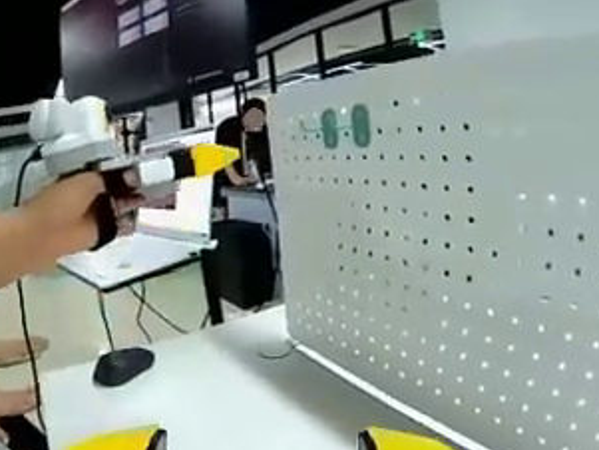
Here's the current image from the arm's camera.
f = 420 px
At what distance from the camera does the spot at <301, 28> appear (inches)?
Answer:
183.7 inches.
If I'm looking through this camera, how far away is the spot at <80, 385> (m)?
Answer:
0.520 meters.
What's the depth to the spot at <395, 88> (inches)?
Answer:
14.9 inches.
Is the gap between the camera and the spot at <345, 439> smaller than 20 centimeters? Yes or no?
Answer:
No.
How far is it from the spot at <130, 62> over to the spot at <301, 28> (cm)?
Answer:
437.5 centimeters.
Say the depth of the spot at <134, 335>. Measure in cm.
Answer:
240.6 centimeters.
